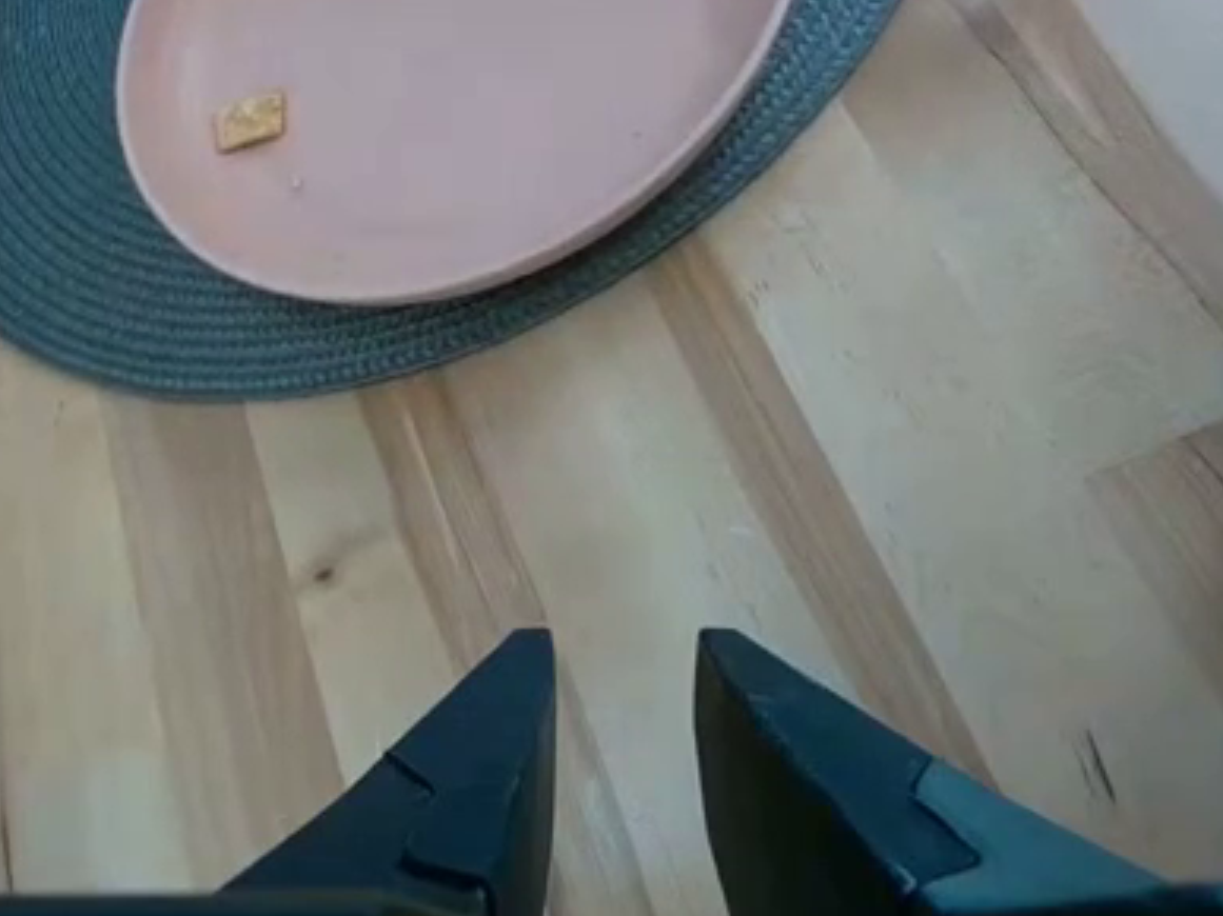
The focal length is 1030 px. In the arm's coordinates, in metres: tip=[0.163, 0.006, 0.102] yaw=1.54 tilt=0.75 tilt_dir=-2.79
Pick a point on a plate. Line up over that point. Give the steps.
Plate: pixel (444, 121)
Where the gripper would land: (784, 772)
Error right in the picture ≈ -0.078 m
Error up in the picture ≈ 0.173 m
Picture right, in the arm's axes = (cos(yaw), sin(yaw)) = (cos(1.54), sin(1.54)) = (0.031, 1.000)
Picture up, in the arm's axes = (-sin(yaw), cos(yaw)) = (-1.000, 0.031)
Move = error right × picture right + error up × picture up = -0.078 × (0.031, 1.000) + 0.173 × (-1.000, 0.031) = (-0.175, -0.073) m
Target = tip + move = (0.163, 0.006) + (-0.175, -0.073) = (-0.012, -0.067) m
Length of the move = √((-0.175)² + (-0.073)²) = 0.190 m
Already lined up (within 0.02 m)? 0.190 ≥ 0.02, so no
